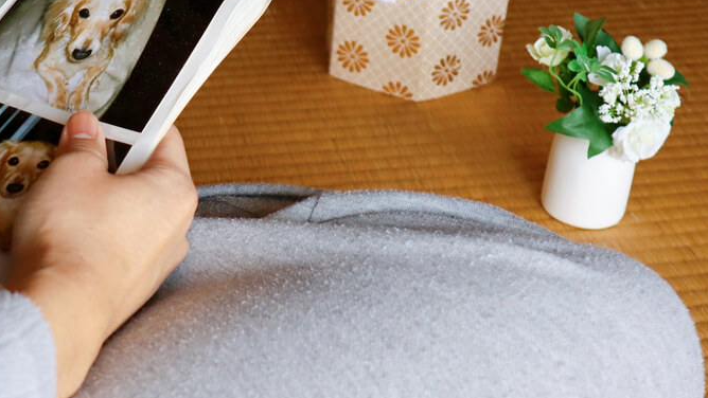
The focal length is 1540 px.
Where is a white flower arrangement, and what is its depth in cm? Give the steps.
Pixel: (608, 87)
Edges: (536, 39), (671, 131)
Size in the image = sqrt((671 - 536)^2 + (131 - 39)^2) = 163 px
Real size ≈ 9.8 cm
Depth = focal length * real size / size in the image = 1540 * 9.8 / 163 = 92.6 cm
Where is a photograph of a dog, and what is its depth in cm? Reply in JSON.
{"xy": [100, 37], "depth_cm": 73.2}
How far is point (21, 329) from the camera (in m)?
0.51
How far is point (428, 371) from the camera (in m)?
0.58
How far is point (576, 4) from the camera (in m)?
1.21
